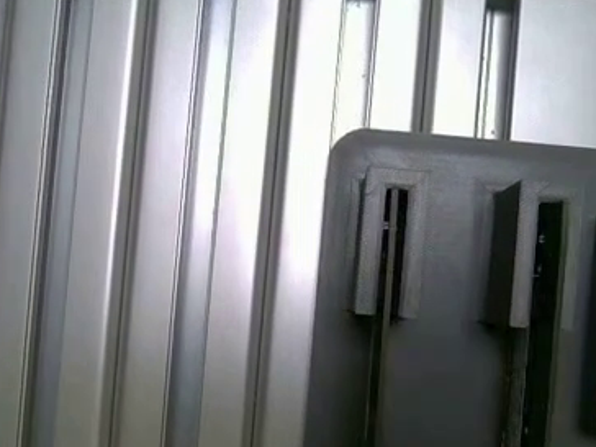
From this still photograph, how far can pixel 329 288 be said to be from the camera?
171 millimetres

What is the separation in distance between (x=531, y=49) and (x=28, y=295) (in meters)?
0.158

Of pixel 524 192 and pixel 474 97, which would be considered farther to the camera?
pixel 474 97

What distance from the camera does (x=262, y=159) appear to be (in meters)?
0.184

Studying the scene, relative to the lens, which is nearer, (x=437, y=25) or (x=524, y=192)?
(x=524, y=192)

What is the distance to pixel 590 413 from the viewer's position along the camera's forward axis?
0.540ft

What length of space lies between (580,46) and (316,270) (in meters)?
0.098

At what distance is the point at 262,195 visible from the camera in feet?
0.601

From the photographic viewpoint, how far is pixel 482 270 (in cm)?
17.0

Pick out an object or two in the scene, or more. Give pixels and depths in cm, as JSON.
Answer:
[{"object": "ram", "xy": [377, 357], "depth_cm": 15.9}, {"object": "grey holder", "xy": [447, 365], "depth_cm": 16.7}]

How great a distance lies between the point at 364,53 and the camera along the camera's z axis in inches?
7.44

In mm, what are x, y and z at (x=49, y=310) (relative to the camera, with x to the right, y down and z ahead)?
(-70, 25, 182)

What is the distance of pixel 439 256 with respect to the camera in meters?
0.171

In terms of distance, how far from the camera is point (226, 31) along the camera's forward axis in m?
0.192

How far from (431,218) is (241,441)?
0.080 metres

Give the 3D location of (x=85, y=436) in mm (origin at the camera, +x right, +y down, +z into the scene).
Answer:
(-59, 59, 176)

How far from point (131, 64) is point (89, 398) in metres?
0.095
